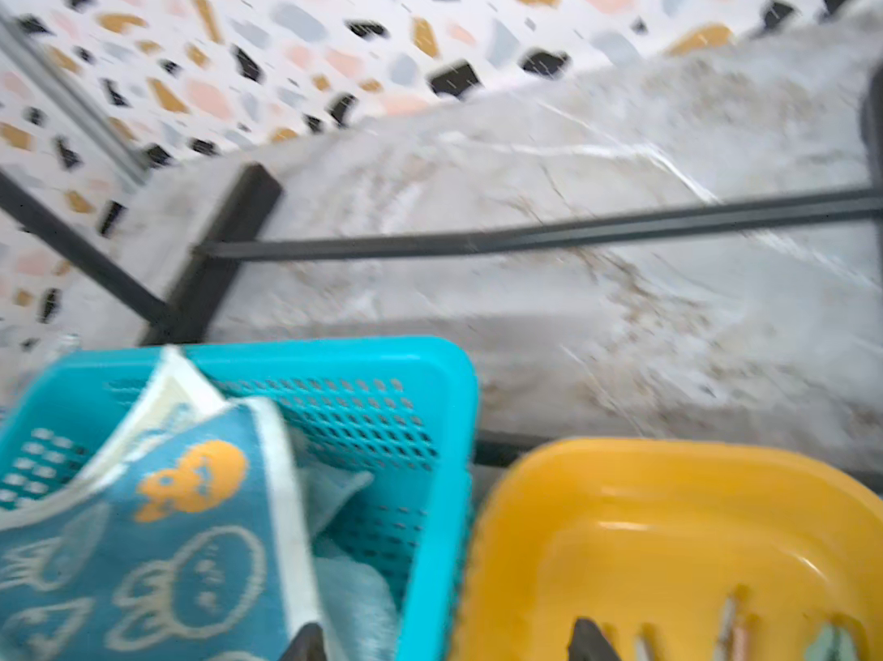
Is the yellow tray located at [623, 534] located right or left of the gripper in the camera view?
Right
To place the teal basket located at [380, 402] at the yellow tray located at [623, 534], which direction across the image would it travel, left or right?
Right
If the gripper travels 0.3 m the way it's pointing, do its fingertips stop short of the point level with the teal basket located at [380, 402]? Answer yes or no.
No
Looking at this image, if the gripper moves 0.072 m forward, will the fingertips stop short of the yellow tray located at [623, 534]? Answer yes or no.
Yes
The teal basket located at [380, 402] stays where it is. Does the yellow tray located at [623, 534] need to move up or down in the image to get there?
Up
